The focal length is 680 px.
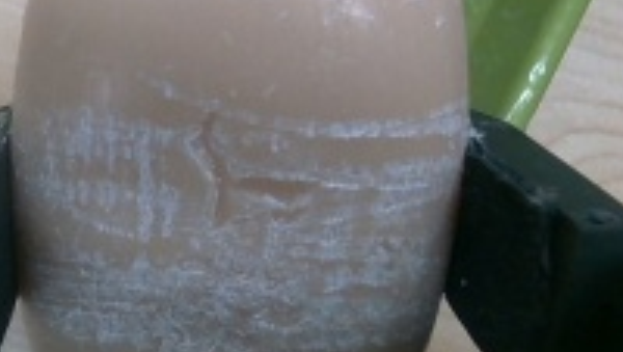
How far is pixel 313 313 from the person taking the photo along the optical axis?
78 mm

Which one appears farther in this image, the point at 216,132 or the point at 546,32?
the point at 546,32

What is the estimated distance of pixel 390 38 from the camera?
0.07m

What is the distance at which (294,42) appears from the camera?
0.07 meters

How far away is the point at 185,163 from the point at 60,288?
0.90 inches

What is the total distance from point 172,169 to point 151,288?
14mm

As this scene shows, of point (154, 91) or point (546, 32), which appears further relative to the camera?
point (546, 32)

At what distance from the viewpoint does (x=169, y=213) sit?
71 mm

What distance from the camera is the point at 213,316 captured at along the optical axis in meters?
0.08

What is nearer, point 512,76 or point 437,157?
point 437,157

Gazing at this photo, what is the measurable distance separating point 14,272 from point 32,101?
23 millimetres

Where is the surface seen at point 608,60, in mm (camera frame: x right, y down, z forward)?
(74, -30, 185)

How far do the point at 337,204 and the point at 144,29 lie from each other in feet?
0.09

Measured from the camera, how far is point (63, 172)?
0.07 meters

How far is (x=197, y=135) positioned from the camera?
6.8 cm

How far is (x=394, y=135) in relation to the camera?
74 mm

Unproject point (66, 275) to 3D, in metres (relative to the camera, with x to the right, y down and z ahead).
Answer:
(-0.028, 0.012, 0.076)

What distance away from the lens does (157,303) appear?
0.07m

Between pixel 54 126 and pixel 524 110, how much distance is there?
9.8 cm

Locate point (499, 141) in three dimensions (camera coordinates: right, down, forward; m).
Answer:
(0.023, -0.004, 0.090)

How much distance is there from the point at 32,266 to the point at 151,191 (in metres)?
0.02
